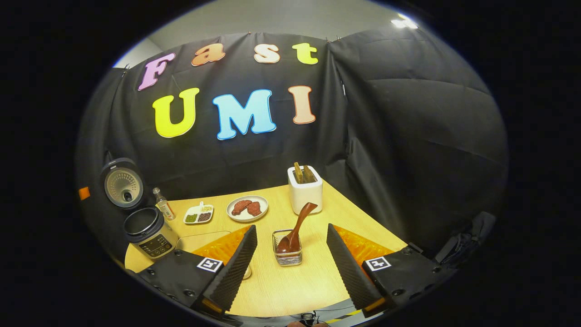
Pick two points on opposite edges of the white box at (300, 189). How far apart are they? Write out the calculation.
Real size ≈ 12.6 cm
Endpoints: (289, 191), (322, 188)
Size in the image = sqrt((322 - 289)^2 + (191 - 188)^2) = 33 px
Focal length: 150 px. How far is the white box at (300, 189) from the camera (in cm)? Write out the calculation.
Distance = focal length * real size / size in the image = 150 * 12.6 / 33 = 57.3 cm
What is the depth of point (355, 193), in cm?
100.3
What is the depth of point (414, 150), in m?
0.582
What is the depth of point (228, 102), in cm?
72.8
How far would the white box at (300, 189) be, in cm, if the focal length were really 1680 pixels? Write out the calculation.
Distance = focal length * real size / size in the image = 1680 * 12.6 / 33 = 641.5 cm
